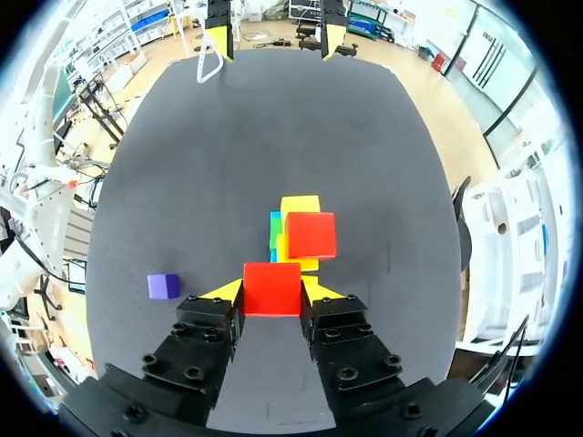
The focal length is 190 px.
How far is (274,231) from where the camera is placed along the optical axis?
7.02 inches

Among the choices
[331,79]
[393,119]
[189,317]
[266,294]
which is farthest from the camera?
[331,79]

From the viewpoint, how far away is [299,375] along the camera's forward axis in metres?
0.18

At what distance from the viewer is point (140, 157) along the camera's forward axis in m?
0.27

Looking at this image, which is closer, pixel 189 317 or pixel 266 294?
pixel 189 317

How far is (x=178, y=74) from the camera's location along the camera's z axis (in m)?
0.36

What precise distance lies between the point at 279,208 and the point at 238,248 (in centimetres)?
7.2

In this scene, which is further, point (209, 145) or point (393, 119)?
point (393, 119)

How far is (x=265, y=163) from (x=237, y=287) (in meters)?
0.21

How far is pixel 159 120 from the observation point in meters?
0.30

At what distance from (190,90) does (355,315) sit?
0.46 metres

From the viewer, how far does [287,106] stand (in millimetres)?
309

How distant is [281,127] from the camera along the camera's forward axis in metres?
0.29

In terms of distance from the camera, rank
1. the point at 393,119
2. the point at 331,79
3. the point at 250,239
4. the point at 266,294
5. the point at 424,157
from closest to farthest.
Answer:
the point at 266,294 → the point at 250,239 → the point at 424,157 → the point at 393,119 → the point at 331,79

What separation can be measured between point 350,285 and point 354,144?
217 millimetres

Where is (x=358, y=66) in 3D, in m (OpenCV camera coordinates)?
(0.214, -0.393, 0.379)

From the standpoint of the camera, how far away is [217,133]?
286 millimetres

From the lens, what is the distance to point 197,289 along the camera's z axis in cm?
21.1

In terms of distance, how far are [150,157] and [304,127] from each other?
0.27 metres

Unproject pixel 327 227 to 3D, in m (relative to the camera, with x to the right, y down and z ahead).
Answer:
(0.031, 0.010, 0.120)

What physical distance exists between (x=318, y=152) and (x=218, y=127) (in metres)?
0.17

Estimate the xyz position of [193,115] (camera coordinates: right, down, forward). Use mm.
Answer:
(-160, -180, 301)

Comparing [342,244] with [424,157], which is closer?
[342,244]
